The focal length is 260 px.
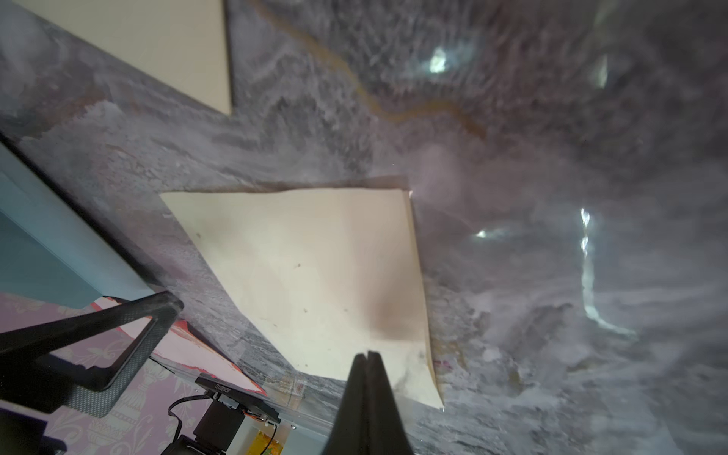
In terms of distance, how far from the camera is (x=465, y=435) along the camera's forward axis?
167 mm

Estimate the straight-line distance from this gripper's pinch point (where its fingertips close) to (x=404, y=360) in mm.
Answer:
39

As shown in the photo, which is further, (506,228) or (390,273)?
(390,273)

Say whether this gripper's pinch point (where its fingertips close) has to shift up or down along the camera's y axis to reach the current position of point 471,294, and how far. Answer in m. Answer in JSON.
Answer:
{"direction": "up", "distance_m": 0.029}

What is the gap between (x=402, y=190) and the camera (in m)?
0.07

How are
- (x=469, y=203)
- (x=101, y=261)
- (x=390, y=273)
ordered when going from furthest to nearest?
(x=101, y=261), (x=390, y=273), (x=469, y=203)

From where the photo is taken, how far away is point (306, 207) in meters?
0.08

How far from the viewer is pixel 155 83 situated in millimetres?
72

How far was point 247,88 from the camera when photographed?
6.2cm

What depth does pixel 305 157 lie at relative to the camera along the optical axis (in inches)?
2.75

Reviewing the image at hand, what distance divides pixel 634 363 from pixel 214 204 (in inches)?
5.79

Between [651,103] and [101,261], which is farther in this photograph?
[101,261]

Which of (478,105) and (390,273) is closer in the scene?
(478,105)

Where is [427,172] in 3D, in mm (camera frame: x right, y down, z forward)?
(15, -11, 60)

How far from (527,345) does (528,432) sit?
81 millimetres

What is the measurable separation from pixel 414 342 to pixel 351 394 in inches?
1.81

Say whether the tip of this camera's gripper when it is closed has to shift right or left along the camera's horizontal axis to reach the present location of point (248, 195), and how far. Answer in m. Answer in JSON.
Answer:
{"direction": "left", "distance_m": 0.040}

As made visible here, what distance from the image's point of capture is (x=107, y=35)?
0.07 metres

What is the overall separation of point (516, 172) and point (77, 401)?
236 mm

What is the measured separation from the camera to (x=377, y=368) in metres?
0.08

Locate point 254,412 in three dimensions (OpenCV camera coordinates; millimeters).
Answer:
(-185, 297, 430)

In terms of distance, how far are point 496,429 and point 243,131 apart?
7.22 inches

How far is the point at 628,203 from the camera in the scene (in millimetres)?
49

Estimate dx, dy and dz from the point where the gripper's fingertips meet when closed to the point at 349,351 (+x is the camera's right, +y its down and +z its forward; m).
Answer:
(-0.009, 0.017, 0.048)

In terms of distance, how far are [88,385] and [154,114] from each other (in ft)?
0.54

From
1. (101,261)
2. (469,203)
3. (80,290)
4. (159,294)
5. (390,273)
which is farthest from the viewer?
(80,290)

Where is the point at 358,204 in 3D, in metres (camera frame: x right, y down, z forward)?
(-0.002, -0.005, 0.073)
